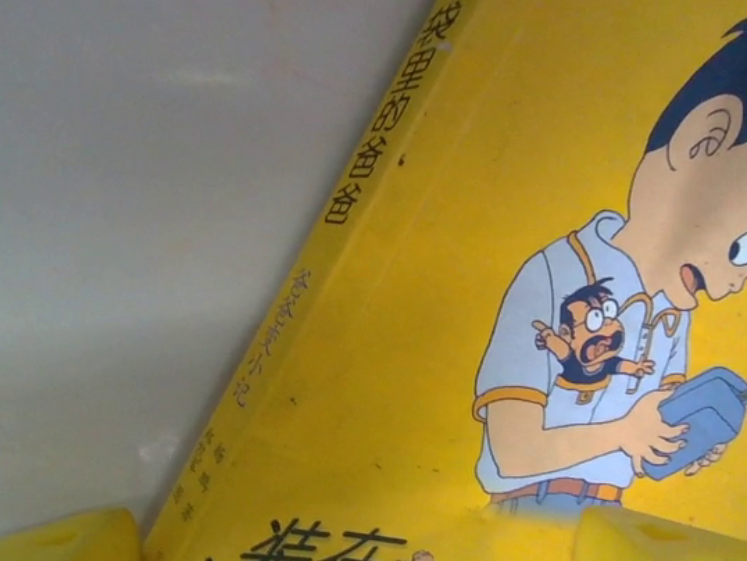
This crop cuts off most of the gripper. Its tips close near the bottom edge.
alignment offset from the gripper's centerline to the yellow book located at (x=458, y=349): 1.7 centimetres to the right, 2.9 centimetres up
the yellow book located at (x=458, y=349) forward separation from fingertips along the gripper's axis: 1.3 centimetres
